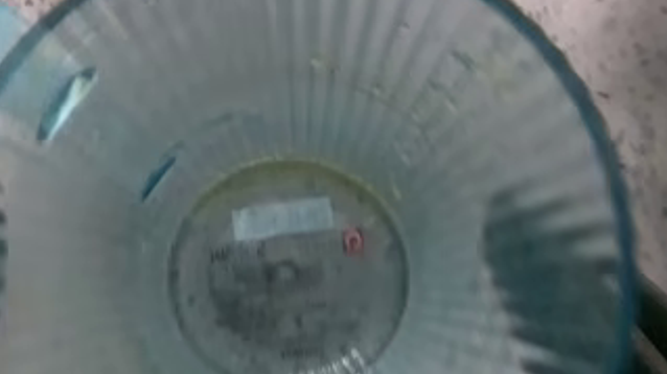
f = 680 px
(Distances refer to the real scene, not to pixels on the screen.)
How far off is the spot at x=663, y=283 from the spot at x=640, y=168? 0.030 m
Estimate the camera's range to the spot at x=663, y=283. 0.191 m
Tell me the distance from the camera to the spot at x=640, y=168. 0.196 m
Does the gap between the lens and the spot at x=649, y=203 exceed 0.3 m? no
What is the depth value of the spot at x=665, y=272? 0.192 m
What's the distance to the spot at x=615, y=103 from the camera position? 0.198 m
